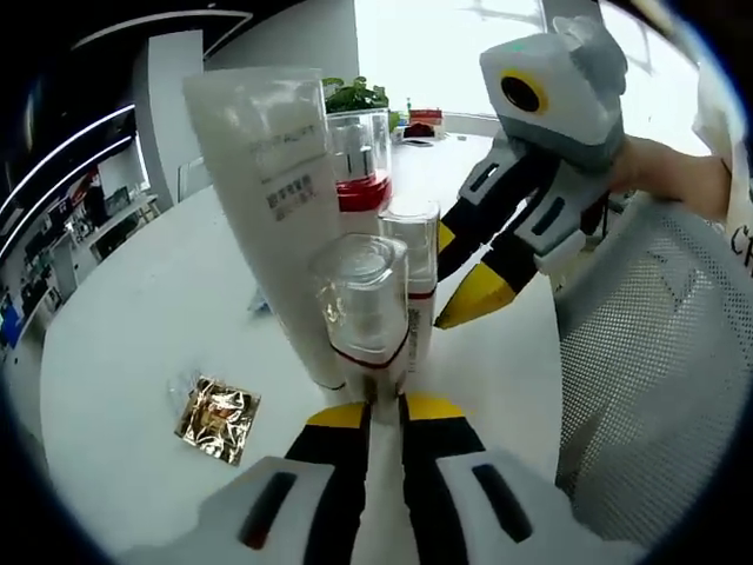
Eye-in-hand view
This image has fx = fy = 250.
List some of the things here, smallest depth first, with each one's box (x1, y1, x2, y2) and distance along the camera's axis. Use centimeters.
- white plastic tube: [184, 67, 344, 390], 5.7 cm
- white plastic tube: [311, 233, 408, 404], 6.9 cm
- white plastic tube: [379, 195, 439, 374], 9.8 cm
- gold foil packet: [175, 375, 260, 466], 13.9 cm

